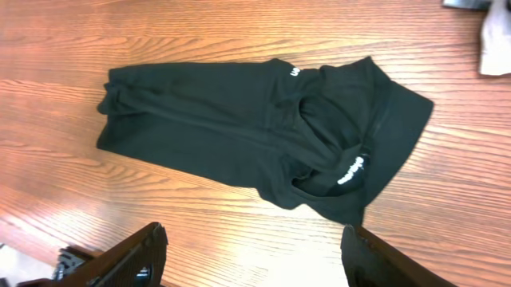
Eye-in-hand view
fingers to the fabric at (x=304, y=135) forward along the tool axis: 302 millimetres
sideways move to the fabric at (x=304, y=135): right 78 millimetres
